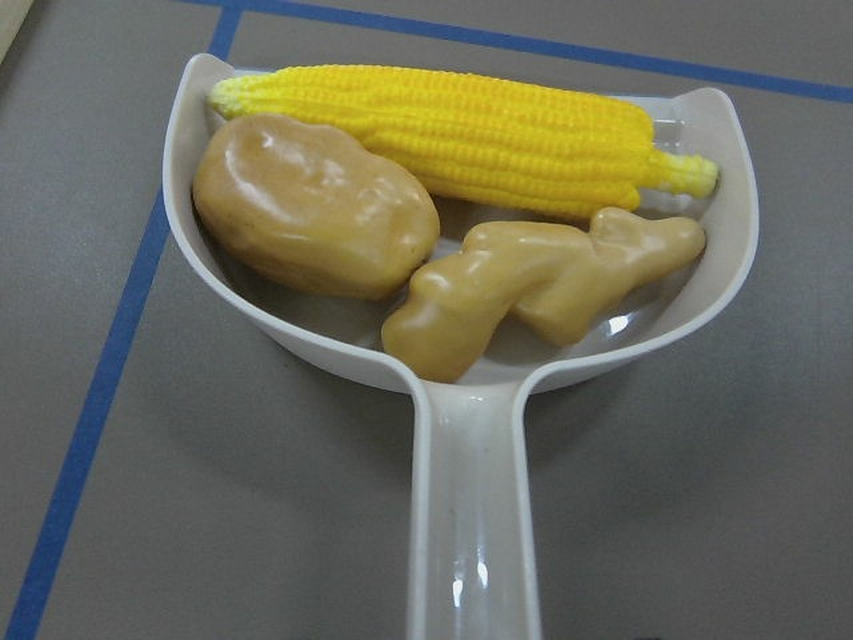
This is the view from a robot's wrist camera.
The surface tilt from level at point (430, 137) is 34 deg.
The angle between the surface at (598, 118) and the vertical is 82 deg.
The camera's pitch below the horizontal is 68 deg.
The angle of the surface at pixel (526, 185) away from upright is 34 deg.
